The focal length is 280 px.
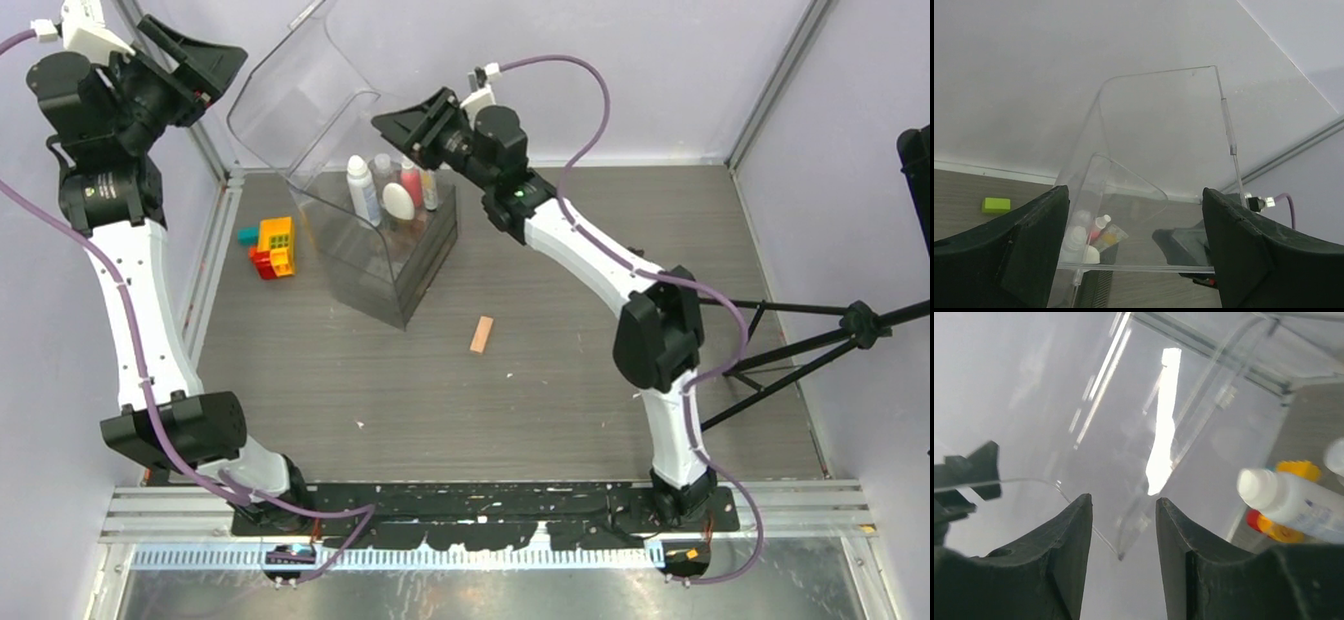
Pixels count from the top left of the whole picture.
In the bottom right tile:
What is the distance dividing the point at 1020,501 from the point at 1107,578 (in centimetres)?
27.1

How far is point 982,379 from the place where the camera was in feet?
1.732

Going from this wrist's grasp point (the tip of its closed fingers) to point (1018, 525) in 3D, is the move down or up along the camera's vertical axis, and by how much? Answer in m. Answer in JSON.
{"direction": "down", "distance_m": 0.108}

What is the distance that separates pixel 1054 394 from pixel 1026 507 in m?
0.245

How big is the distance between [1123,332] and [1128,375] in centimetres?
8.8

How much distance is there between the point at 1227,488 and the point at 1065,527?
2.109 ft

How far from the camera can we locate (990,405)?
1.761ft

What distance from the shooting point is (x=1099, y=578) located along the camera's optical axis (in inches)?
25.49

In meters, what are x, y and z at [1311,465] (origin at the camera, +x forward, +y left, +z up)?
(0.470, -0.288, 0.000)

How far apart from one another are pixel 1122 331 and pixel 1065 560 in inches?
22.81

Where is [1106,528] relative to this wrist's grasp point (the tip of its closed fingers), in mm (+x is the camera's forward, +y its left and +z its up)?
(483, 66, -123)

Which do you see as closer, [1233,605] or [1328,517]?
[1233,605]

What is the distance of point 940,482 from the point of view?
1.051ft

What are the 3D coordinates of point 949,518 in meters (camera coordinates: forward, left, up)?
(0.294, 0.209, -0.058)

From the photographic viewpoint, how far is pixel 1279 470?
520 mm

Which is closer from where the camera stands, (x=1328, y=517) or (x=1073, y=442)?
(x=1328, y=517)

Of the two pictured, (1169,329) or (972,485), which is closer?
(972,485)

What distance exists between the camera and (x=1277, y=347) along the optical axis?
53.4 centimetres

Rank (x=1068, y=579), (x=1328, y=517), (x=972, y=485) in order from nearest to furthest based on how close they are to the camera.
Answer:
(x=1068, y=579), (x=1328, y=517), (x=972, y=485)

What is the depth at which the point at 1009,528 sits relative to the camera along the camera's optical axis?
0.580 meters

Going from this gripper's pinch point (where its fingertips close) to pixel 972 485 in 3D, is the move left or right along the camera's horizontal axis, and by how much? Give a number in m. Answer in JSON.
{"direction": "left", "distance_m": 0.191}

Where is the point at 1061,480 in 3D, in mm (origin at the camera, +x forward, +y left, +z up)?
(591, 167, -30)

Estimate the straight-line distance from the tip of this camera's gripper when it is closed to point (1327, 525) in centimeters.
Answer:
18.2

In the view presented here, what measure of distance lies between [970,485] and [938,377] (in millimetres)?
322

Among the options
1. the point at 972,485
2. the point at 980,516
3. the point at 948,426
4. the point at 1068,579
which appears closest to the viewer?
the point at 1068,579

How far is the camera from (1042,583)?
6.0 centimetres

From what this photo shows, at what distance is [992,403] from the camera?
1.762 feet
